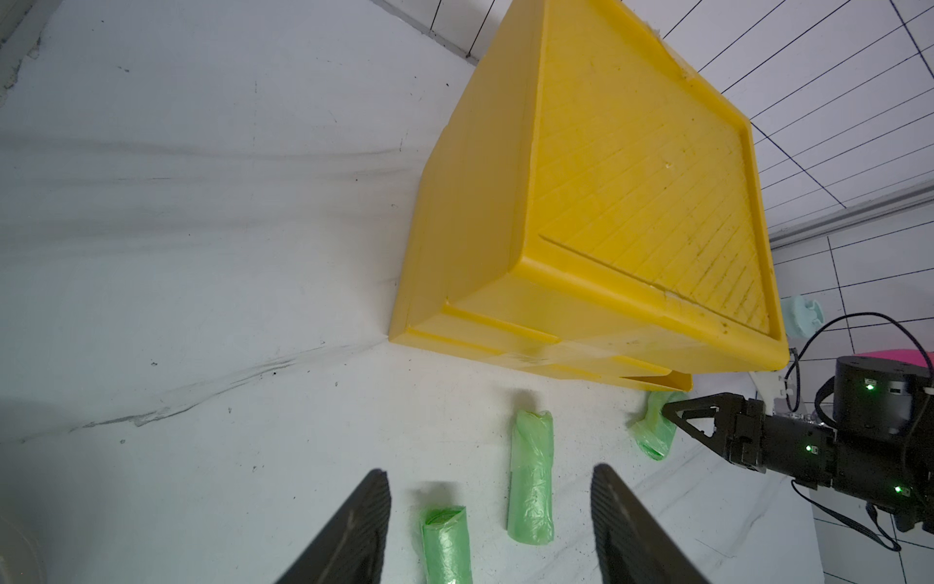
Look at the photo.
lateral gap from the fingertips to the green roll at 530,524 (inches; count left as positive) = -1.7
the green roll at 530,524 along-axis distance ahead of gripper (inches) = 4.6
